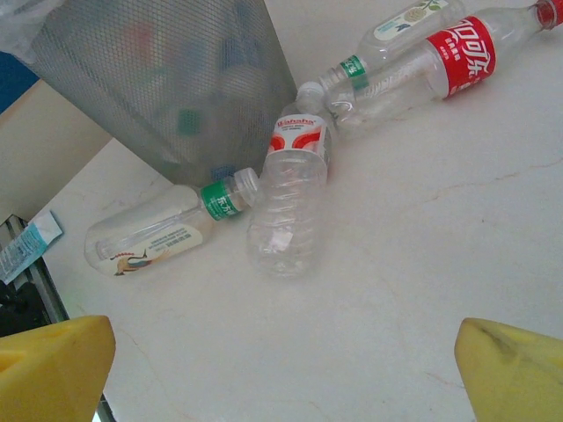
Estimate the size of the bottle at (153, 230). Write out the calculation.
True size ~ 20.3 cm
Endpoints: (89, 262), (257, 180)
Apparent size = sqrt((257 - 89)**2 + (262 - 180)**2) = 187 px
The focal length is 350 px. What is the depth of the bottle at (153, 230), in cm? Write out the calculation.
Depth = focal length * true size / apparent size = 350 * 20.3 / 187 = 38.0 cm
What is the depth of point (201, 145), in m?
0.348
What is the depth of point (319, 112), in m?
0.368
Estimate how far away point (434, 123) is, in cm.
35.5
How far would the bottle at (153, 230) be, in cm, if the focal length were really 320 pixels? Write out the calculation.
Depth = focal length * true size / apparent size = 320 * 20.3 / 187 = 34.7 cm
